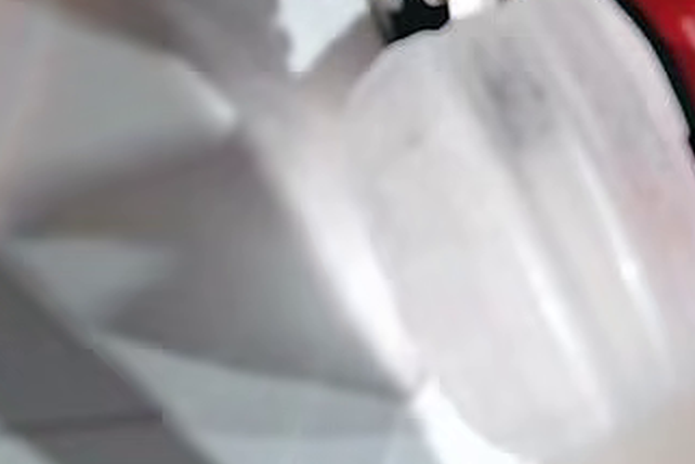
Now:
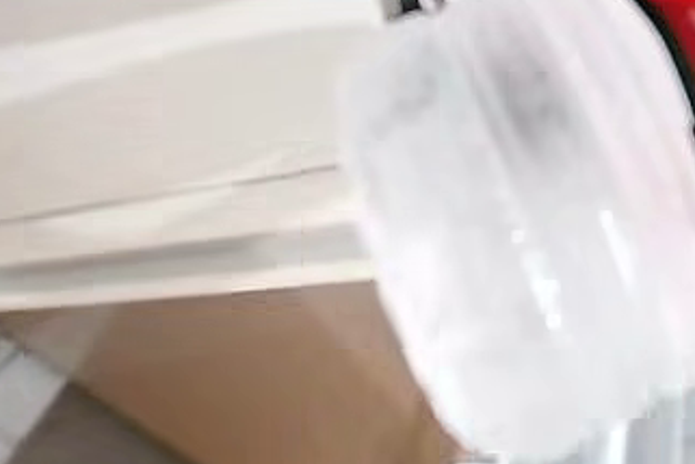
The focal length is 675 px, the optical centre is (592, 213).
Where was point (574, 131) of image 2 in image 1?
moved
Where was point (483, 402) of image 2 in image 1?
moved
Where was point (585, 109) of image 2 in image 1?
moved
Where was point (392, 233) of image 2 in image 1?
moved
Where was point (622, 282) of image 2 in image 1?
moved
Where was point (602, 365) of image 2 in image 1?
moved
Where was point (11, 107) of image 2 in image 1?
out of view
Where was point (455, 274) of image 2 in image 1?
moved
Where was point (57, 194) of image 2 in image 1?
out of view
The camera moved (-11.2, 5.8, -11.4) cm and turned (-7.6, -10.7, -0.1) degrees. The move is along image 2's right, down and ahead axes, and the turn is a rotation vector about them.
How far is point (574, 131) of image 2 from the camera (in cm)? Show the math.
In image 1: it moved, so can't triangulate
Depth by eye ≈ 8.9 cm
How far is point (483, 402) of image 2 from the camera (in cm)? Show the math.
In image 1: it moved, so can't triangulate
Depth by eye ≈ 9.1 cm
